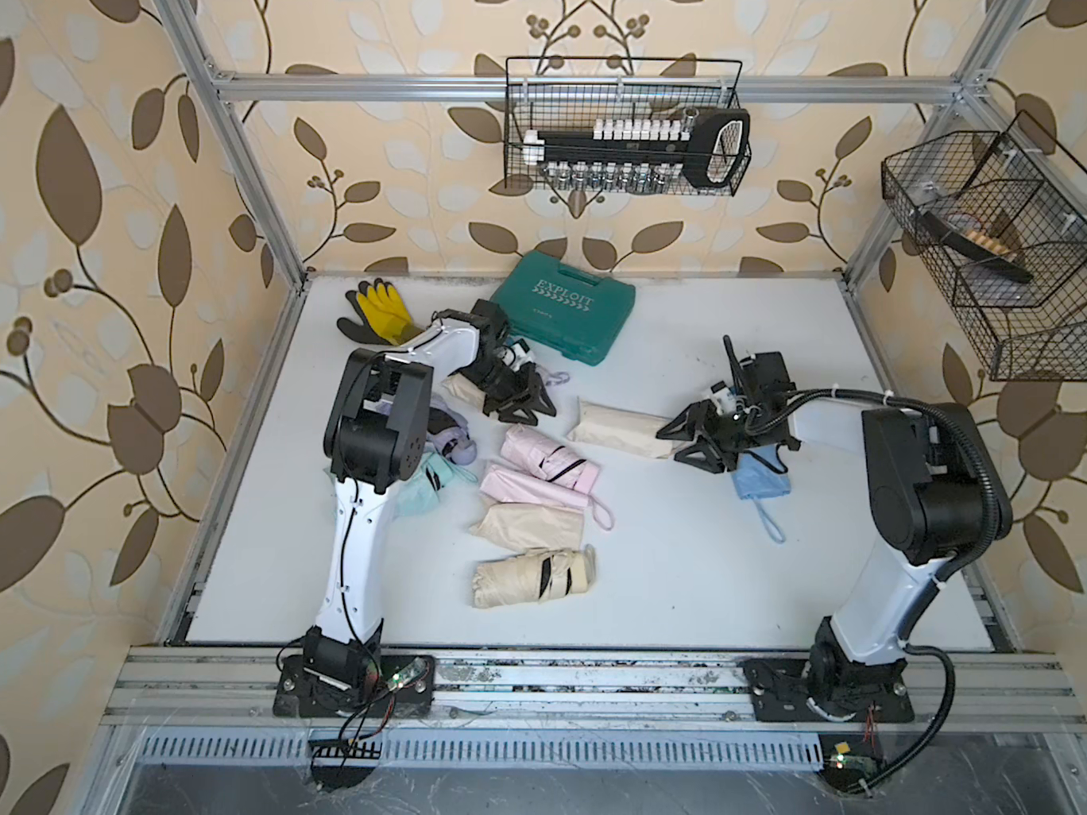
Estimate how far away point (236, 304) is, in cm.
105.6
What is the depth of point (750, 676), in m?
0.76
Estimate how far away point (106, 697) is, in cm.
75.0
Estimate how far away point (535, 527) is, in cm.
87.6
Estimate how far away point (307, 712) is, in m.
0.73
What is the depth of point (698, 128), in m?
0.82
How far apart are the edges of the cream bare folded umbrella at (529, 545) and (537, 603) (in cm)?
7.7
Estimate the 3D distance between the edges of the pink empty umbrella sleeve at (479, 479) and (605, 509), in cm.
20.1
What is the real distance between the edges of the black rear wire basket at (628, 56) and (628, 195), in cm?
22.5
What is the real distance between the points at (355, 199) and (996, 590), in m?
1.25
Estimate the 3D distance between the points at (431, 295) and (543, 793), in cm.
83.5
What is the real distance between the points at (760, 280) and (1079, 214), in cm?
55.3
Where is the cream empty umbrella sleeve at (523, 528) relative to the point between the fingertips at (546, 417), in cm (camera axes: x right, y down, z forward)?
-3.6, 14.7, -13.2
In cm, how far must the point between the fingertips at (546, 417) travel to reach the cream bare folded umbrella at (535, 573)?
27.1
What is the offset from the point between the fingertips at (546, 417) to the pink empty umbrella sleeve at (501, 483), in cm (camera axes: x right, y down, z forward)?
-7.0, 8.8, -9.6
